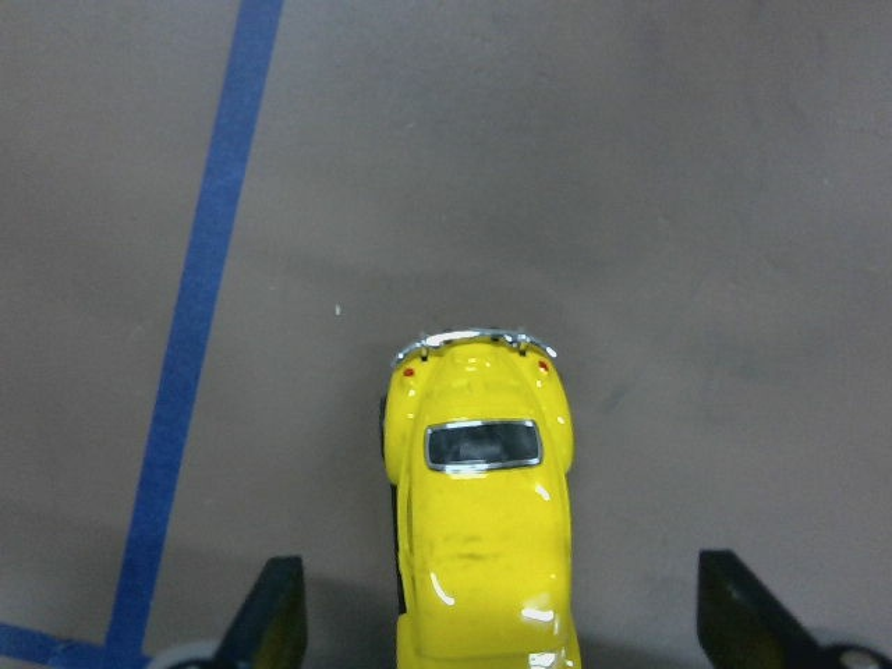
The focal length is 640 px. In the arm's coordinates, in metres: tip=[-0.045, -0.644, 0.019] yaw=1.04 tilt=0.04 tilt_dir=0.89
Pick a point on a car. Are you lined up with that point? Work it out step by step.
Car: pixel (475, 410)
Where the gripper would land: (498, 572)
Offset right in the picture ≈ -0.006 m
Offset up in the picture ≈ 0.043 m
Picture right, in the arm's axes = (cos(yaw), sin(yaw)) = (cos(1.04), sin(1.04)) = (0.506, 0.862)
Picture up, in the arm's axes = (-sin(yaw), cos(yaw)) = (-0.862, 0.506)
Move = offset right × picture right + offset up × picture up = -0.006 × (0.506, 0.862) + 0.043 × (-0.862, 0.506) = (-0.040, 0.017) m
New position = tip + move = (-0.045, -0.644) + (-0.040, 0.017) = (-0.085, -0.627) m
Length of the move = √((-0.040)² + 0.017²) = 0.043 m
Lined up (within 0.02 m)? 0.043 ≥ 0.02, so no
